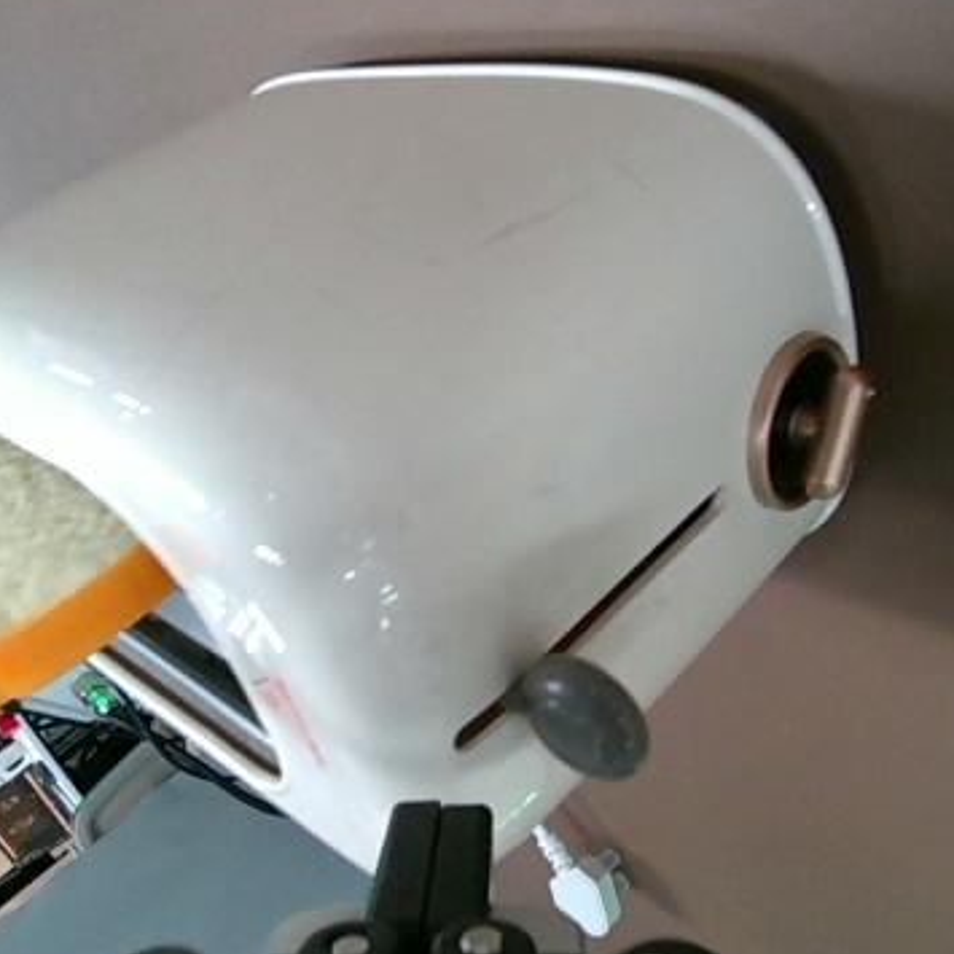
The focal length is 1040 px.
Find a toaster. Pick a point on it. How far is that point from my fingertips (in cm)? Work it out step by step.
Where the fingertips would meet: pixel (452, 839), depth: about 15.5 cm
Toaster: pixel (455, 366), depth: about 17.4 cm
Forward = object depth - fingertip depth = 17.4 - 15.5 = 1.9 cm
Right of the fingertips: about -0.1 cm
Down from the fingertips: about -7.3 cm
Distance = sqrt(forward^2 + right^2 + down^2) = sqrt(1.9^2 + (-0.1)^2 + (-7.3)^2) = 7.5 cm
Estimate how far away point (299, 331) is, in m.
0.176
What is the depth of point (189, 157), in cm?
26.8
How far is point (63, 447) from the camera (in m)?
0.186
